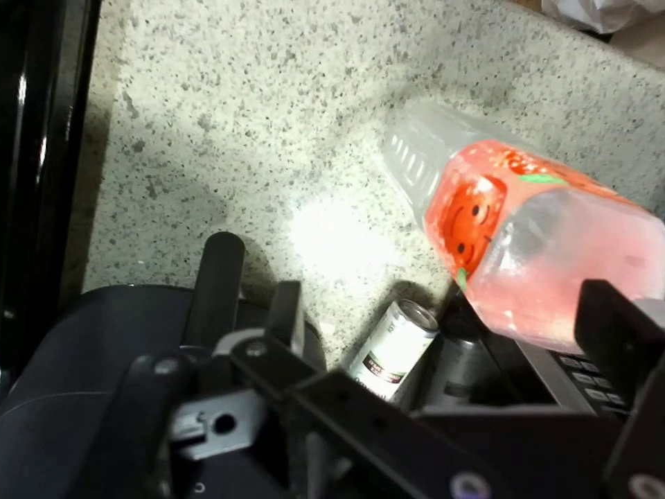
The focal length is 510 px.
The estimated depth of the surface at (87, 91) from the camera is 39.3 cm.
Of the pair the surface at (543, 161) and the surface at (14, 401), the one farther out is the surface at (14, 401).
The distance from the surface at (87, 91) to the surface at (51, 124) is 4.4 cm.
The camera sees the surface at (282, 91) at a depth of 41.4 cm.
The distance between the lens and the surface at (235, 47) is 39.6 cm.
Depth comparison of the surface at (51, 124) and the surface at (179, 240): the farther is the surface at (179, 240).
